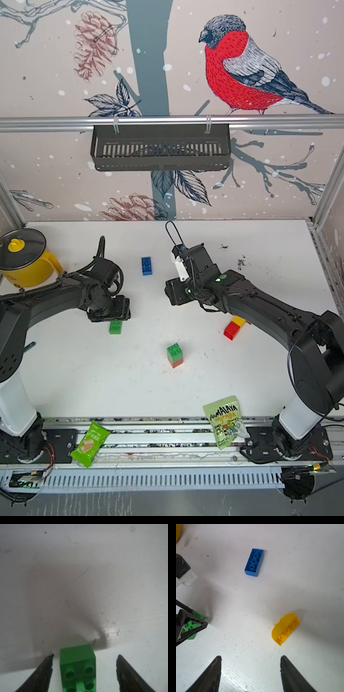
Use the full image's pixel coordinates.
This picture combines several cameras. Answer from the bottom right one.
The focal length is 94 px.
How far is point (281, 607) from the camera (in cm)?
22.5
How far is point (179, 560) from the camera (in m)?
0.163
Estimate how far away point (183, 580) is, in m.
0.174
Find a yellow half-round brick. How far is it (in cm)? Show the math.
Position in the image: (284, 628)
Endpoints: (273, 640), (296, 614)
Size in pixels = sqrt((296 - 273)^2 + (640 - 614)^2) = 35 px
Real size: about 6.3 cm
Distance = focal length * real size / size in pixels = 94 * 6.3 / 35 = 16.9 cm
